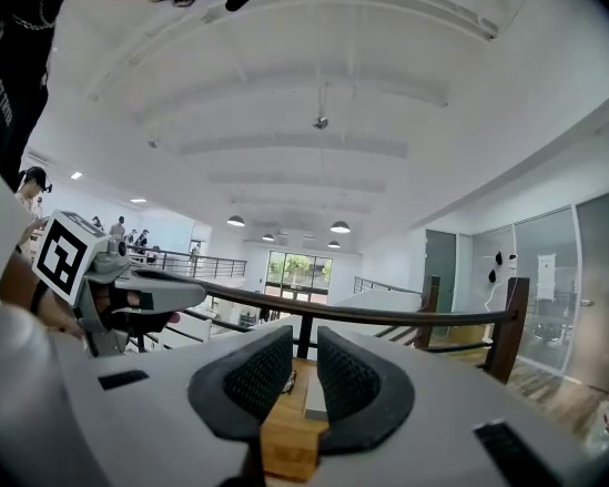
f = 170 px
the surface at (391, 337) z-depth - 7.1 feet
distance the surface at (452, 300) to the surface at (184, 186) - 28.2 feet
deeper object, the surface at (209, 141) vs the surface at (184, 186) - the surface at (184, 186)
